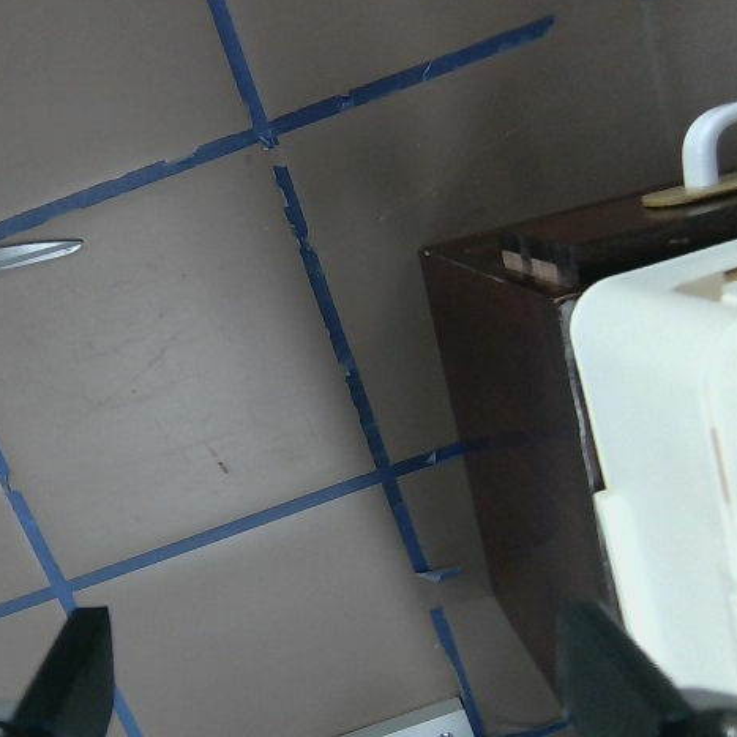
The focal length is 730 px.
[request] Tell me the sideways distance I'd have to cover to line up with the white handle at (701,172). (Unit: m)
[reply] 0.161 meters to the right.
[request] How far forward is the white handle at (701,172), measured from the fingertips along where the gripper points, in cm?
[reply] 15.2 centimeters.
